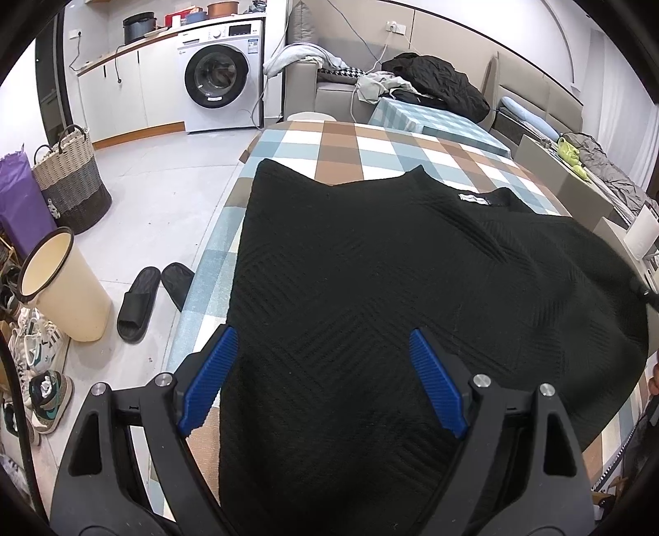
Compute the depth of point 257,97 in camera coordinates.
Answer: Approximately 68.7in.
how much further is point 324,63 than point 391,186 from the cam
Answer: Approximately 46.1in.
Which has more distance from the camera: point 295,364 or point 188,105?
Answer: Point 188,105.
the camera and point 217,462 more than 10in apart?
Answer: No.
